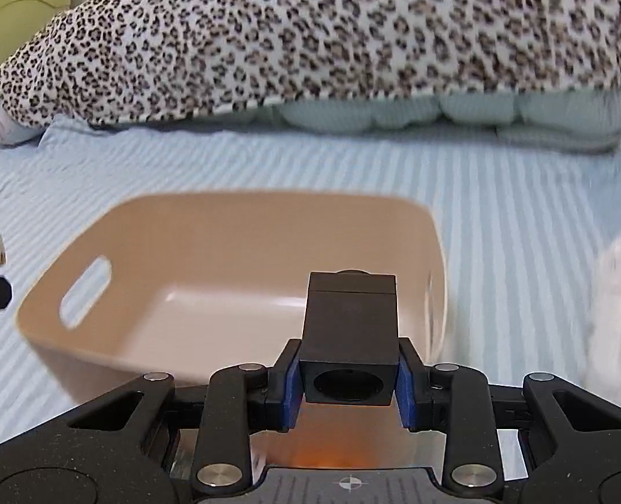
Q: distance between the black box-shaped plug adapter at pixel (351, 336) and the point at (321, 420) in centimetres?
Best guess: 9.4 cm.

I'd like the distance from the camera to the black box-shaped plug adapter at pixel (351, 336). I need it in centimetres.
Roughly 12.2 cm.

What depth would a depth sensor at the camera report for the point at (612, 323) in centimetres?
25.4 cm or so.

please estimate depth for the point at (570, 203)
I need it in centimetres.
Around 52.5 cm.

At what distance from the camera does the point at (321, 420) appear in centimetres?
Roughly 19.7 cm.

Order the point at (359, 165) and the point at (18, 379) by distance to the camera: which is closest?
I'd say the point at (18, 379).

